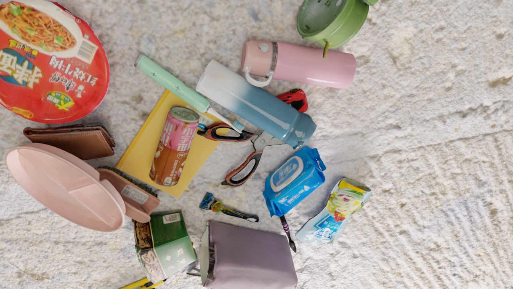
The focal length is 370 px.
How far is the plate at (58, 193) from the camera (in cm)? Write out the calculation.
Edges: (9, 150), (122, 225)
Real span across the line of sight ~ 24.4 cm
Apparent span = sqrt((122 - 9)**2 + (225 - 150)**2) = 136 px
Depth = focal length * real span / apparent span = 370 * 24.4 / 136 = 66.4 cm
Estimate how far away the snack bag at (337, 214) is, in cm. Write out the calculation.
Edges: (360, 182), (310, 243)
Real span across the line of sight ~ 18.4 cm
Apparent span = sqrt((360 - 310)**2 + (243 - 182)**2) = 79 px
Depth = focal length * real span / apparent span = 370 * 18.4 / 79 = 86.2 cm
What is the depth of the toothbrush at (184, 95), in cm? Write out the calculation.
Edges: (136, 58), (241, 131)
Real span across the line of sight ~ 22.7 cm
Apparent span = sqrt((241 - 136)**2 + (131 - 58)**2) = 128 px
Depth = focal length * real span / apparent span = 370 * 22.7 / 128 = 65.6 cm
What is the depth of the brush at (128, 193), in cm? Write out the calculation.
Edges: (96, 168), (158, 205)
Real span across the line of sight ~ 14.1 cm
Apparent span = sqrt((158 - 96)**2 + (205 - 168)**2) = 72 px
Depth = focal length * real span / apparent span = 370 * 14.1 / 72 = 72.5 cm
